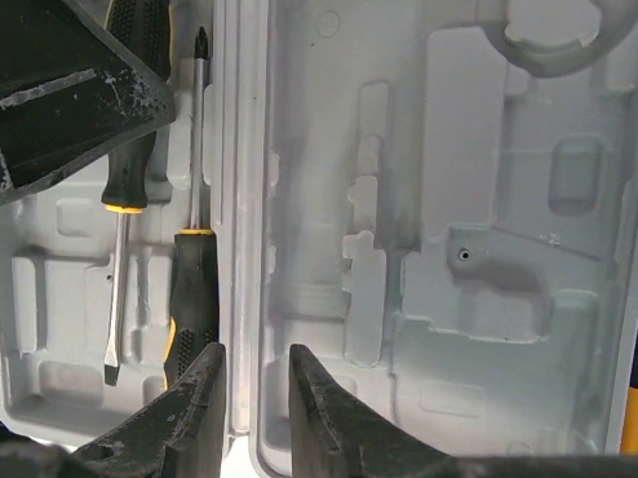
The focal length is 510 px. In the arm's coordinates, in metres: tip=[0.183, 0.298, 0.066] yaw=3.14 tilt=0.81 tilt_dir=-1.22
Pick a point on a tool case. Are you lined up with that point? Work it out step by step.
Tool case: pixel (437, 180)
Going straight down, the gripper lands at: (301, 320)
Gap right in the image: about 0.048 m
Gap up in the image: about 0.052 m
Image right, in the arm's axes = (cos(yaw), sin(yaw)) = (cos(3.14), sin(3.14)) = (-1.000, 0.002)
Image up, in the arm's axes = (-sin(yaw), cos(yaw)) = (-0.002, -1.000)
Move = gap right * image right + gap up * image up = 0.048 * (-1.000, 0.002) + 0.052 * (-0.002, -1.000) = (-0.048, -0.052) m
Target = tip + move = (0.183, 0.298) + (-0.048, -0.052) = (0.135, 0.246) m
Length of the move = sqrt((-0.048)^2 + (-0.052)^2) = 0.071 m
Lined up (within 0.02 m)? 0.071 >= 0.02, so no
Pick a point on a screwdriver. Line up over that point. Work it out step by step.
Screwdriver: pixel (138, 10)
Going straight down, the gripper lands at: (301, 320)
Gap right in the image: about -0.059 m
Gap up in the image: about 0.115 m
Image right, in the arm's axes = (cos(yaw), sin(yaw)) = (cos(3.14), sin(3.14)) = (-1.000, 0.002)
Image up, in the arm's axes = (-sin(yaw), cos(yaw)) = (-0.002, -1.000)
Move = gap right * image right + gap up * image up = -0.059 * (-1.000, 0.002) + 0.115 * (-0.002, -1.000) = (0.059, -0.115) m
Target = tip + move = (0.183, 0.298) + (0.059, -0.115) = (0.242, 0.183) m
Length of the move = sqrt(0.059^2 + (-0.115)^2) = 0.129 m
Lined up before the move (within 0.02 m)? 0.129 >= 0.02, so no
